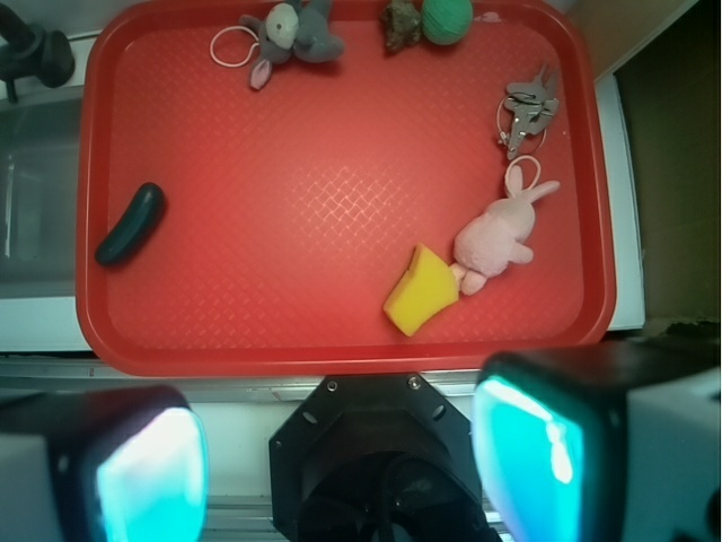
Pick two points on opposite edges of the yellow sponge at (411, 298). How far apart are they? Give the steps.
True size ≈ 5.3 cm
Edges: (391, 319), (446, 264)
Size in pixels = √((446 − 391)² + (319 − 264)²) = 78 px
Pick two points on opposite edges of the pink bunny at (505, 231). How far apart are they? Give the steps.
True size ≈ 9.6 cm
Edges: (462, 290), (541, 184)
Size in pixels = √((541 − 462)² + (290 − 184)²) = 132 px
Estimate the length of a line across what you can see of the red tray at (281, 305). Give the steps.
True size ≈ 40.5 cm
Edges: (80, 188), (606, 188)
Size in pixels = 606 − 80 = 526 px
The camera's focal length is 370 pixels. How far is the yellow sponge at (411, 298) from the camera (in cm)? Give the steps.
Depth = focal length × true size ÷ size in pixels = 370 × 5.3 ÷ 78 = 25.1 cm
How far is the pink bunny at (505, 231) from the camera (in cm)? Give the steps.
Depth = focal length × true size ÷ size in pixels = 370 × 9.6 ÷ 132 = 26.9 cm
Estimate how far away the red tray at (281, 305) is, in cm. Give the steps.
Depth = focal length × true size ÷ size in pixels = 370 × 40.5 ÷ 526 = 28.5 cm
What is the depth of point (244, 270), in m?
0.28
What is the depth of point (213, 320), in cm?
28.3
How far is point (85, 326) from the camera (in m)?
0.26
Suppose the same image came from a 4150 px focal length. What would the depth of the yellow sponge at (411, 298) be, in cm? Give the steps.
Depth = focal length × true size ÷ size in pixels = 4150 × 5.3 ÷ 78 = 282.0 cm
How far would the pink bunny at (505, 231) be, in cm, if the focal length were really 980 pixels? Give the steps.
Depth = focal length × true size ÷ size in pixels = 980 × 9.6 ÷ 132 = 71.3 cm
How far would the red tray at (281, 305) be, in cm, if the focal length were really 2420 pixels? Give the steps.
Depth = focal length × true size ÷ size in pixels = 2420 × 40.5 ÷ 526 = 186.3 cm
